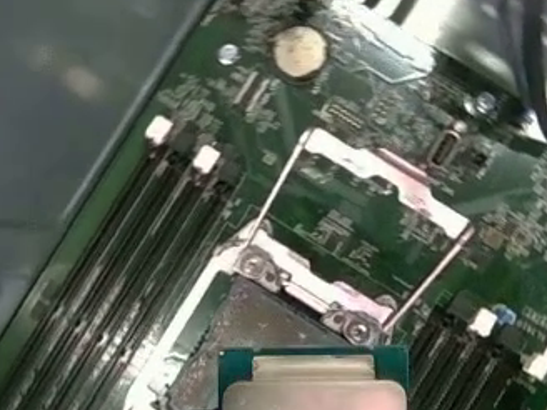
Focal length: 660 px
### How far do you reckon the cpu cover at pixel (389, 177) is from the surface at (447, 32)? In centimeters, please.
6.8 cm

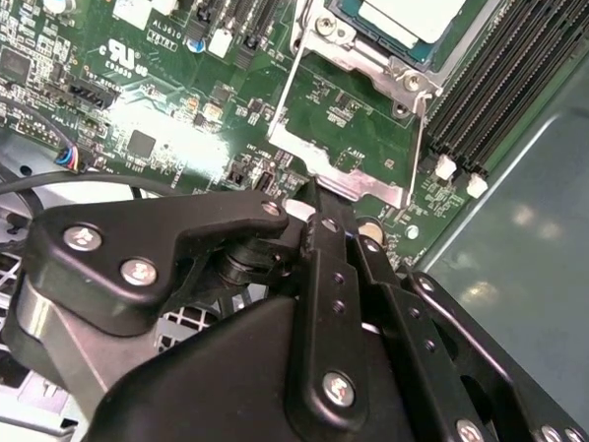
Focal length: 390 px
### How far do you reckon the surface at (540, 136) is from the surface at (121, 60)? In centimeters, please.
19.7 cm

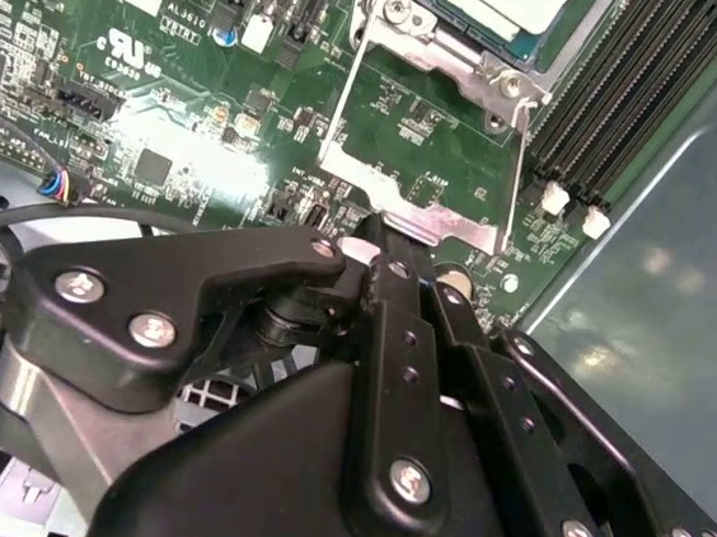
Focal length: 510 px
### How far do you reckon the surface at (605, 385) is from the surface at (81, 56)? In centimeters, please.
22.9 cm

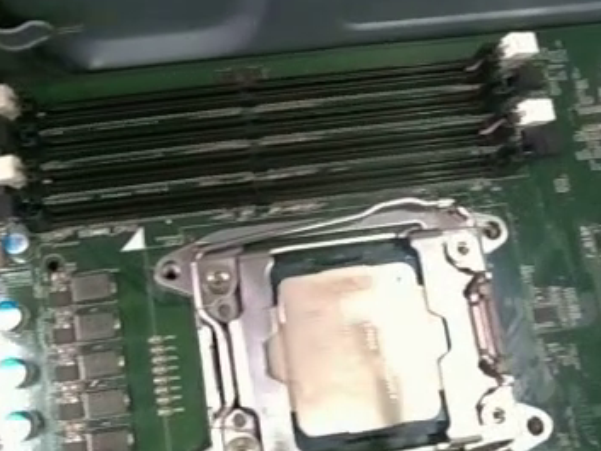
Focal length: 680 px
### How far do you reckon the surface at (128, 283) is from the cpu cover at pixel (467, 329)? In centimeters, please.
9.4 cm

